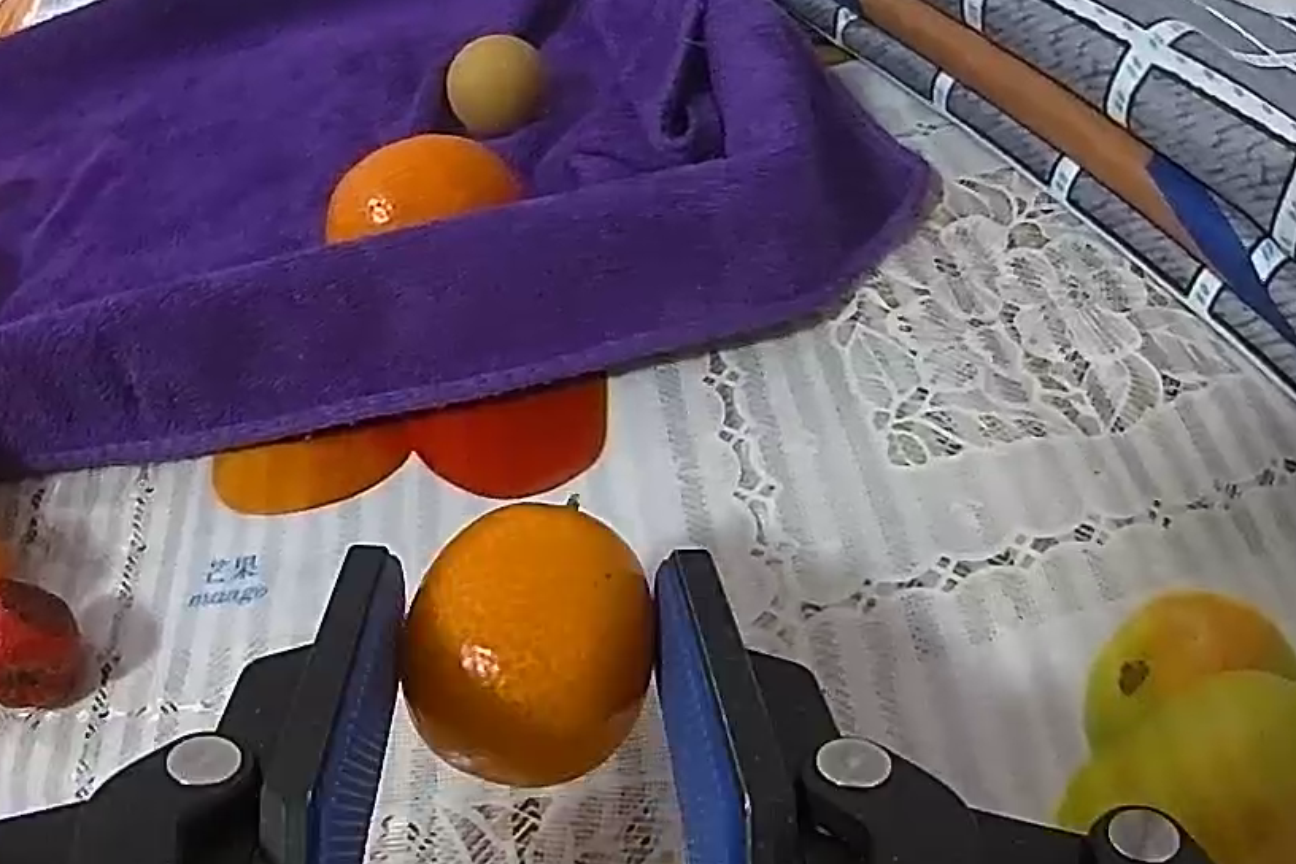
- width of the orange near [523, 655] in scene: 0.029 m
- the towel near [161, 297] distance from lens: 0.181 m
